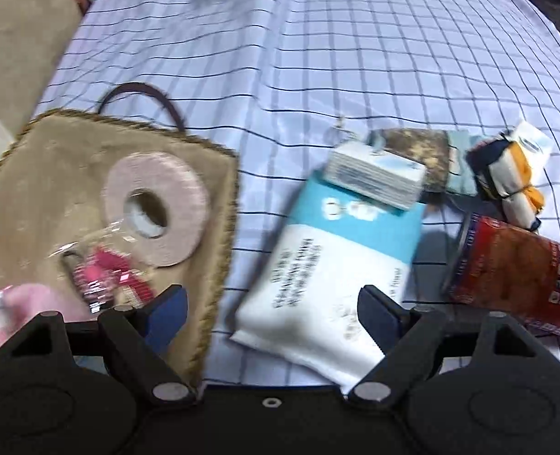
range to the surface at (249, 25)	36.7cm
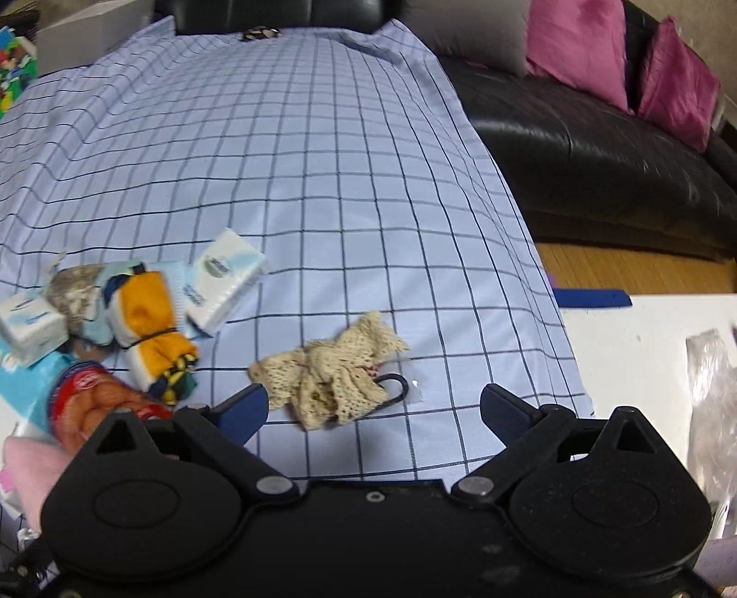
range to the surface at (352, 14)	73.8cm
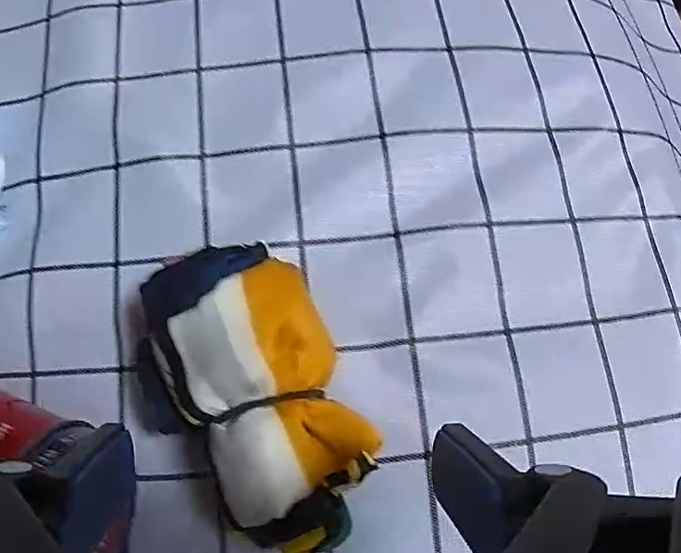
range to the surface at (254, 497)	17.9cm
